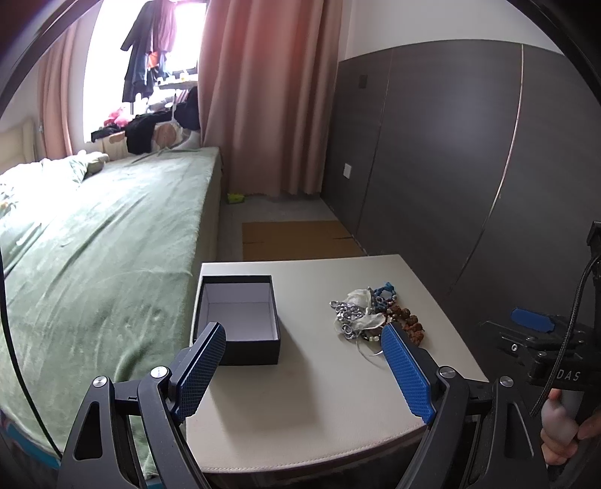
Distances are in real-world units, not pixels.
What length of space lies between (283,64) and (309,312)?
1537mm

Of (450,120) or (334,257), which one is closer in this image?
(450,120)

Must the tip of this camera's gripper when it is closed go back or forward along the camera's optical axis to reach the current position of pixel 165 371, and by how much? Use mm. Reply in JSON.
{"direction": "back", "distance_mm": 61}

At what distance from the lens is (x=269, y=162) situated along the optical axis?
4.939ft

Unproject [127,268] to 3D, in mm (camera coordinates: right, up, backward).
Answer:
(-354, -13, -371)

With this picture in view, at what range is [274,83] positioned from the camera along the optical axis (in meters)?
1.172

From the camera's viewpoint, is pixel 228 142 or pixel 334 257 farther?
pixel 228 142

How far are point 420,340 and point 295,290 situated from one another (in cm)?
22.2

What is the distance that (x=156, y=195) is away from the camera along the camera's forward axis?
2.187 feet

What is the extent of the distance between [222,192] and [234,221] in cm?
35.6

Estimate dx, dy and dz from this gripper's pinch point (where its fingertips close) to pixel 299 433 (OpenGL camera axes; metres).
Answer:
(-0.002, -0.154, -0.072)

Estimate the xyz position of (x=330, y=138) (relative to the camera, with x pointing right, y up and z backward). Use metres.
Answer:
(0.212, 0.907, -1.535)

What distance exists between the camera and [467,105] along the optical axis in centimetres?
48.6

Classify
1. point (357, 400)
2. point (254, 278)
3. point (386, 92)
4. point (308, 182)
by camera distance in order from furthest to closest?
point (308, 182) → point (386, 92) → point (254, 278) → point (357, 400)

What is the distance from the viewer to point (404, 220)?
0.924 metres

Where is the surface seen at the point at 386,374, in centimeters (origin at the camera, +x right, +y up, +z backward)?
(11.5, -15.3, -27.4)

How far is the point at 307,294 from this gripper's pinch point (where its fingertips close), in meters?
0.257

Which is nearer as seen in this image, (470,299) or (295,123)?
(470,299)

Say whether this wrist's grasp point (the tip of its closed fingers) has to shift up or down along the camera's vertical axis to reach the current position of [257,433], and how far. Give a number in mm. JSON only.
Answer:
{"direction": "down", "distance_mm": 152}

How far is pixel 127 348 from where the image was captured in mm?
241

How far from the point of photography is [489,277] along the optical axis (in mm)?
533

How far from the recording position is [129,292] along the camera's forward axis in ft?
1.063

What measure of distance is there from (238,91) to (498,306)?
5.680 ft

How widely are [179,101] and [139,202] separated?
118.8 cm

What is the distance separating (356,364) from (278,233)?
3.699 feet

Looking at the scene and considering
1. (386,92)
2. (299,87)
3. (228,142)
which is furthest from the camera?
(228,142)

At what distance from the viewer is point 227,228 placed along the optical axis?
1.340 m
